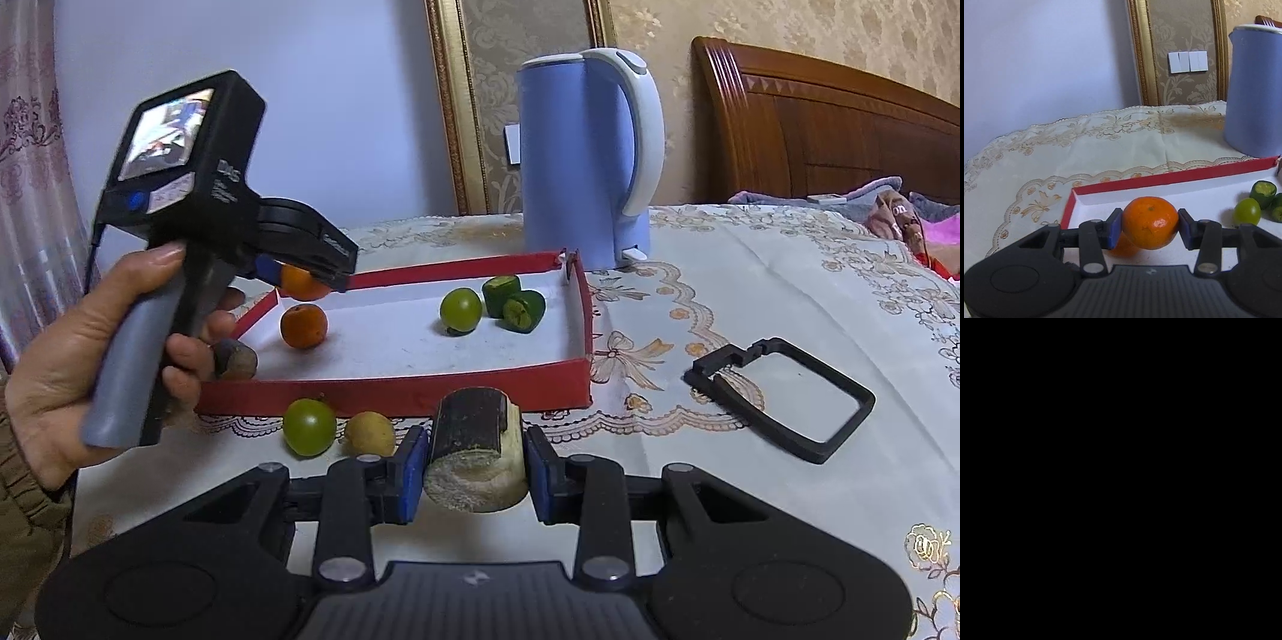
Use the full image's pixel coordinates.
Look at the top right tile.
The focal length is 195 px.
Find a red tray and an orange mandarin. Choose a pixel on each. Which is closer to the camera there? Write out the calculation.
Red tray: at (1170, 179), depth ≈ 25.8 cm
Orange mandarin: at (1150, 219), depth ≈ 12.6 cm
Compare the depths: 12.6 < 25.8
Closer: orange mandarin
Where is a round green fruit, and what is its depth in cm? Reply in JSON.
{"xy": [1246, 211], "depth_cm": 19.3}
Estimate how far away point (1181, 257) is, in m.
0.193
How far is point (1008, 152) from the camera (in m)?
0.459
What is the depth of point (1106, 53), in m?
0.725
